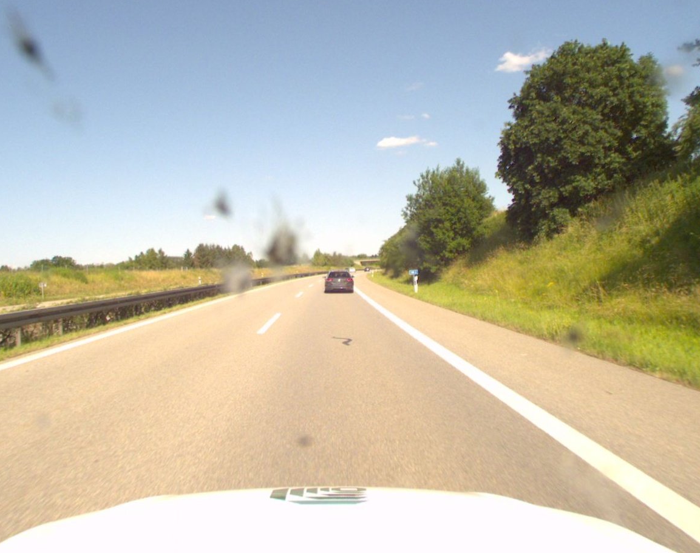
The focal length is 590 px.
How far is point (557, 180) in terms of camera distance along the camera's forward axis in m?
30.5

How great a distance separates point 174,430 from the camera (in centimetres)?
552

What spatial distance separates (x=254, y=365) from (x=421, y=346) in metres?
3.49

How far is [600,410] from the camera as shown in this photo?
248 inches

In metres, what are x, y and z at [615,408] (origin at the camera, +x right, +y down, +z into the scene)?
(2.72, 1.34, 6.34)

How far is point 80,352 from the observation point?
10.6 metres

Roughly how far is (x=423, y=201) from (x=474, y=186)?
5836mm

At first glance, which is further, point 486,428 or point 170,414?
point 170,414

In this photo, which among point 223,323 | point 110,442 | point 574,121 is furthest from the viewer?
point 574,121

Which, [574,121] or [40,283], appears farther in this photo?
[40,283]

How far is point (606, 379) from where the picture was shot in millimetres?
7962

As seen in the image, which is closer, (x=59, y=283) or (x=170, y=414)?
(x=170, y=414)

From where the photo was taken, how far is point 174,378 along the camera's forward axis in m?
8.11

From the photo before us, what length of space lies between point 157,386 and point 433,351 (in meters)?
5.00

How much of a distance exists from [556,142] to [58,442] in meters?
29.1

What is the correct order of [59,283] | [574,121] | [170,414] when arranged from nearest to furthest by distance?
1. [170,414]
2. [574,121]
3. [59,283]

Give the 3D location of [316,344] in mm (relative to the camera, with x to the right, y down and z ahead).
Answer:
(-710, 1316, 11640)

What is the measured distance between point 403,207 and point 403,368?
41191 mm

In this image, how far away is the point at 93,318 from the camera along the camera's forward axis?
52.9ft

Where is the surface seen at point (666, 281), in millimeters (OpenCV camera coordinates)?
(8528, 112, 16717)

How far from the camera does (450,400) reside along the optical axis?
6.75 metres

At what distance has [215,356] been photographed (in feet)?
33.2

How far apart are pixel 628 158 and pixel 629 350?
2189 centimetres
